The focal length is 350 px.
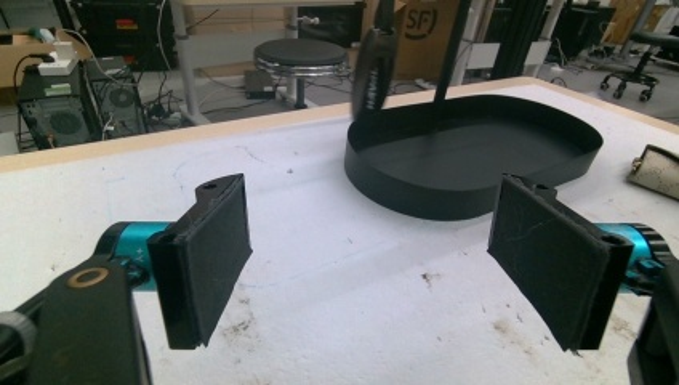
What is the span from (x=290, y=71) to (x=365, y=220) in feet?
2.887

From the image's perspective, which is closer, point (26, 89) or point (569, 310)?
point (569, 310)

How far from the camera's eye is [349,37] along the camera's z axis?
2720 mm

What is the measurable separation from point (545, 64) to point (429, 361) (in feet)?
13.253

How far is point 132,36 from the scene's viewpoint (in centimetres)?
224.4

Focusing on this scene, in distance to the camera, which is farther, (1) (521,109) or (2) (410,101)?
(2) (410,101)

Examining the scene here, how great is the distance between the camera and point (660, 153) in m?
0.352

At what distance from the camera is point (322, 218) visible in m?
0.268

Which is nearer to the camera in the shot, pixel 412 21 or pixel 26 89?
pixel 26 89

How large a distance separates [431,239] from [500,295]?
0.060 meters

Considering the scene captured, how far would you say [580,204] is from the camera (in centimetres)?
31.8

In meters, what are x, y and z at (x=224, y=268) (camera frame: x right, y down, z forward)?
(-0.028, 0.019, 0.086)

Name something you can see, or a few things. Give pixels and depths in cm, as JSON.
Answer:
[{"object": "pouch", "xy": [658, 169], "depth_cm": 33.8}, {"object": "black oval tray", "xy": [447, 199], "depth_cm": 26.5}]

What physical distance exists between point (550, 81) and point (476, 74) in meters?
0.840

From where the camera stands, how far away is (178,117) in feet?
5.842

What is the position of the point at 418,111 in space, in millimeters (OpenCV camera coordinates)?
(94, -93, 404)

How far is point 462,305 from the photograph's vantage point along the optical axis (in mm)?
211

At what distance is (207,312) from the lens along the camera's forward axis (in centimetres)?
7.6
